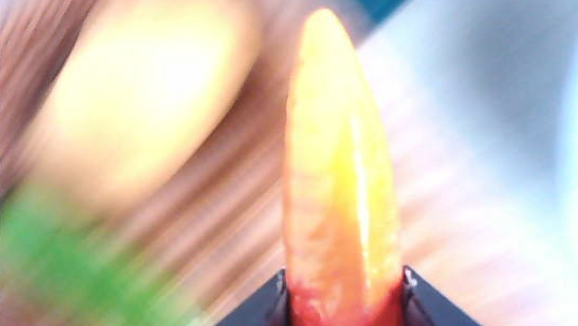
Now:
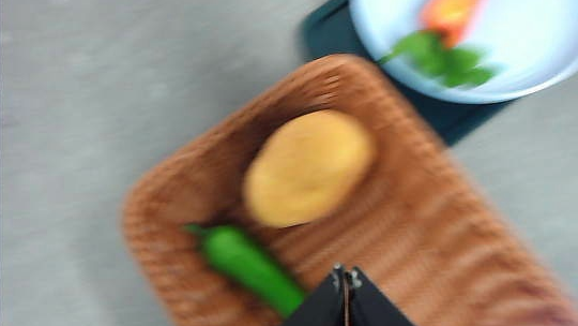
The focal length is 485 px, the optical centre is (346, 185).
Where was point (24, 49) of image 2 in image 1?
out of view
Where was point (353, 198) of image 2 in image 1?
[219, 126]
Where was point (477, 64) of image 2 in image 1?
out of view
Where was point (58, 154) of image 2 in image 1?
out of view
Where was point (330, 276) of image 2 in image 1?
on the gripper
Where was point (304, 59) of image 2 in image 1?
out of view
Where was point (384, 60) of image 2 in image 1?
out of view
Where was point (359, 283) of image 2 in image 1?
on the gripper
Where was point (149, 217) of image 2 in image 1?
out of view
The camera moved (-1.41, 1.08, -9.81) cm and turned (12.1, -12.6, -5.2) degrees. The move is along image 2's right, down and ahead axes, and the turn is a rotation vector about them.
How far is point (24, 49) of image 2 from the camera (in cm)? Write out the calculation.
Same point in image 1: out of view, so can't triangulate
Estimated depth ≈ 43.5 cm
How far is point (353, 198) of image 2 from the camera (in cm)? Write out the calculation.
Same point in image 1: (219, 126)
Lens distortion: small
Corrected for the turn = (219, 126) rotated by (-12.1, 12.6, 5.2) degrees = (330, 223)
Shift in y = 223 - 198 = 25 px
Pixels from centre = 223 - 185 = 38 px
Depth = (focal length · move down - pixels from centre · move ahead) / shift = (485 · 1.08 - 38 · (-9.81)) / 25 = (523.8 - (-372.78)) / 25 = 896.58 / 25 = 35.9 cm
